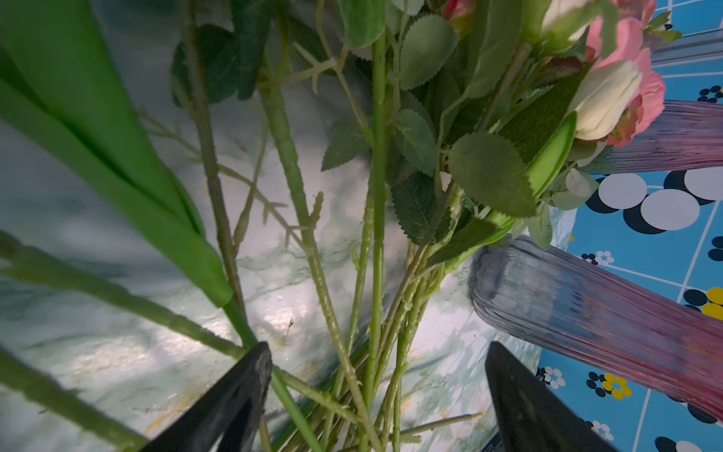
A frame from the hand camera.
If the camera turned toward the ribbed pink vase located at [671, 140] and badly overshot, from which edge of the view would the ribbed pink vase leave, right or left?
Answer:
left
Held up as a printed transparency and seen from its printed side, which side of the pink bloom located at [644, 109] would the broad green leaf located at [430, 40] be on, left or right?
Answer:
left
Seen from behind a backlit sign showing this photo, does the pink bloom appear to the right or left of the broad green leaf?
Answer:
left
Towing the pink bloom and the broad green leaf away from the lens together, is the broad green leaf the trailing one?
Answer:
yes
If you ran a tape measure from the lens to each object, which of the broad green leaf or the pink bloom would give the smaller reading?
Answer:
the broad green leaf
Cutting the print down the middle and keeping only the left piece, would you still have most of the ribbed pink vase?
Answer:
no
